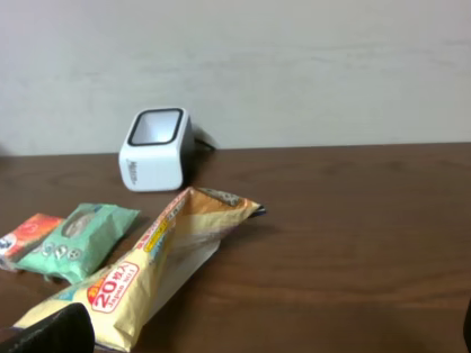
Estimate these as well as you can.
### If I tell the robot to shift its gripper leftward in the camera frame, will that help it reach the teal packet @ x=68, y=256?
yes

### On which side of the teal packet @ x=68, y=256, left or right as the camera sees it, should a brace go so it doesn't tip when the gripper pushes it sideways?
left

